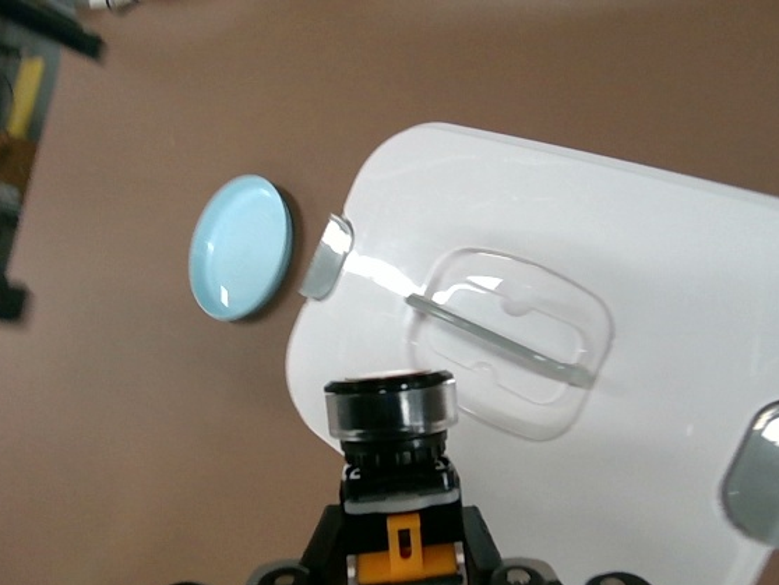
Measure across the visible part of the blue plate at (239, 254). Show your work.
True size ≈ 18.1 cm
Edges: (218, 318), (264, 179)
Size in pixels = √((264 - 218)² + (318 - 179)²) = 146 px
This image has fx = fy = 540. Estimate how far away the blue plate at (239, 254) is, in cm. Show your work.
Distance = focal length · true size / size in pixels = 540 · 18.1 / 146 = 66.9 cm
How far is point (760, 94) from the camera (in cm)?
40.5
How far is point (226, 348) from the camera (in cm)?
67.5
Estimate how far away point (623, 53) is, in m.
0.47
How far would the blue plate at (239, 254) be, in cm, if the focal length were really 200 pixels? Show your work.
Distance = focal length · true size / size in pixels = 200 · 18.1 / 146 = 24.8 cm
